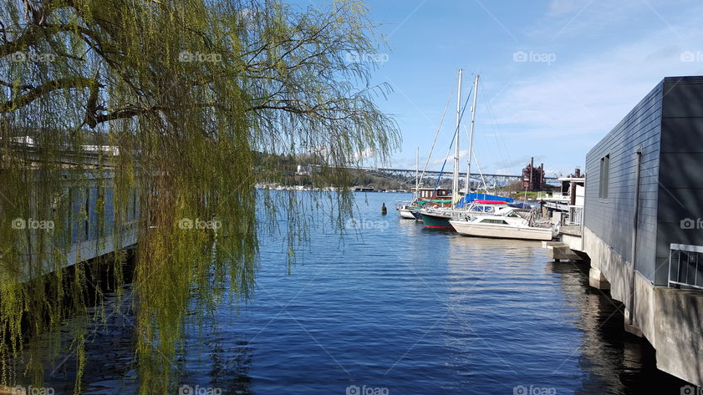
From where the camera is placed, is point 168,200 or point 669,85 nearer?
point 168,200

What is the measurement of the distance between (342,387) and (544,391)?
14.2ft

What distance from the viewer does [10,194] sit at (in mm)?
5333

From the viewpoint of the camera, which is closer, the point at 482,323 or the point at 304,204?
the point at 304,204

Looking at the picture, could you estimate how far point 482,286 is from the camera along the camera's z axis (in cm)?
2458

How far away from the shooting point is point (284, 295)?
68.3 feet

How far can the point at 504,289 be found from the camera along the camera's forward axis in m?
24.0

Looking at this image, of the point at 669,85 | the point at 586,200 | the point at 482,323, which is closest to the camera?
the point at 669,85

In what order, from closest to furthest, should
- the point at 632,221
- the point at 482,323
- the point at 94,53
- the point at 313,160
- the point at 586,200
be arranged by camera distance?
the point at 94,53, the point at 313,160, the point at 632,221, the point at 482,323, the point at 586,200

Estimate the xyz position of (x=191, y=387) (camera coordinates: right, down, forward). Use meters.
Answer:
(-3.17, 3.76, 10.75)

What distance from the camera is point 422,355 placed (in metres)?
13.9

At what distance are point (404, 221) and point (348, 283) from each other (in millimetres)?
45223

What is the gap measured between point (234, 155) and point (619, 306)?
19.3 m

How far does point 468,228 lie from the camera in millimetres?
48526

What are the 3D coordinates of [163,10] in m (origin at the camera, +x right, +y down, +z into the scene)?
(-1.87, -1.86, 5.43)

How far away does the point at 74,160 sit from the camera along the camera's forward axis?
18.4 ft

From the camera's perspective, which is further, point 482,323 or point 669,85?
point 482,323

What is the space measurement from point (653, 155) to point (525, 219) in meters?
39.2

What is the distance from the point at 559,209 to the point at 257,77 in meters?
59.5

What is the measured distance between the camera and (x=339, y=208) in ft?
23.3

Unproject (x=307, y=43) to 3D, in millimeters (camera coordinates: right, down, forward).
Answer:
(-570, -1988, 7034)

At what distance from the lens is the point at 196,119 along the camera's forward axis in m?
5.57

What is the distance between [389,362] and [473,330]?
4502 mm
